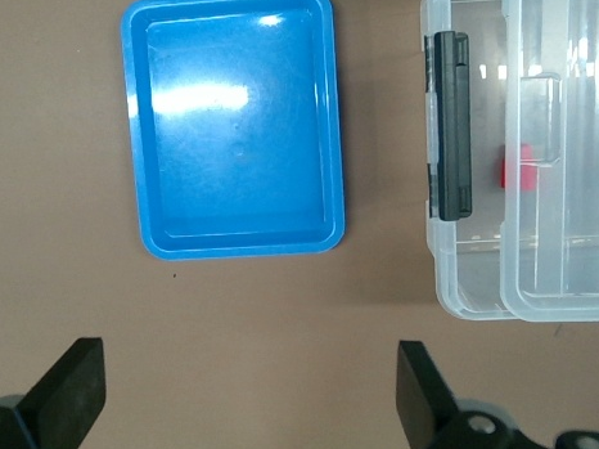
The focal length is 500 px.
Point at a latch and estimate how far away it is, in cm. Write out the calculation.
Position in the image: (453, 125)
Edges: (446, 31), (450, 220)
Apparent span = √((450 − 446)² + (220 − 31)²) = 189 px
True span ≈ 17.8 cm
Depth = focal length × true span / apparent span = 500 × 17.8 / 189 = 47.1 cm
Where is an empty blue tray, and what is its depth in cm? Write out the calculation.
Position in the image: (139, 125)
Edges: (129, 130), (340, 116)
Apparent span = √((340 − 129)² + (130 − 116)²) = 211 px
True span ≈ 26.9 cm
Depth = focal length × true span / apparent span = 500 × 26.9 / 211 = 63.7 cm
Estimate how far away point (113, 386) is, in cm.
70.8
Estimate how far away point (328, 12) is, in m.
0.604
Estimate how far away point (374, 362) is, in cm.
68.3
